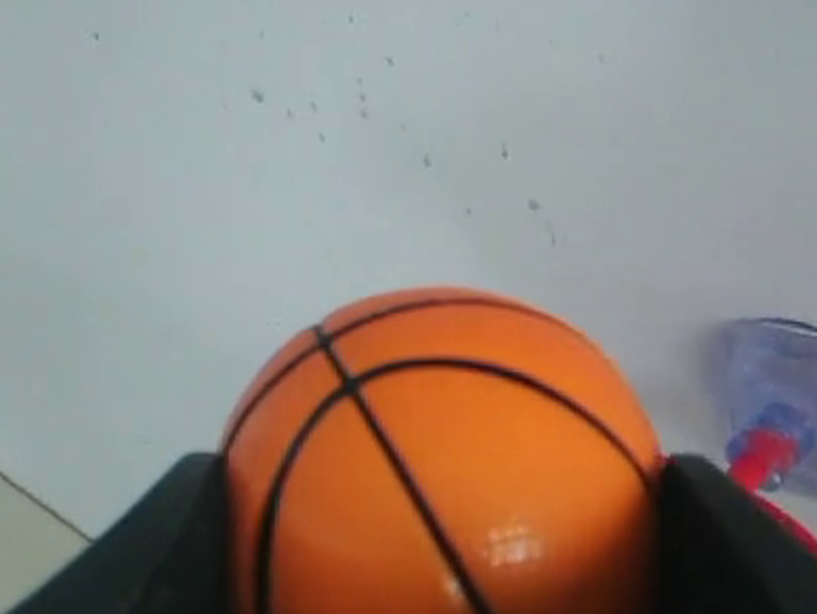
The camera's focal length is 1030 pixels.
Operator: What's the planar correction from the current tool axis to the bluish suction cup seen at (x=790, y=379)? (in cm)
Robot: 6.7 centimeters right and 2.0 centimeters down
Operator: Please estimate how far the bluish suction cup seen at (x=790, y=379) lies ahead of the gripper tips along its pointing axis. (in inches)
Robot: 3.0 inches
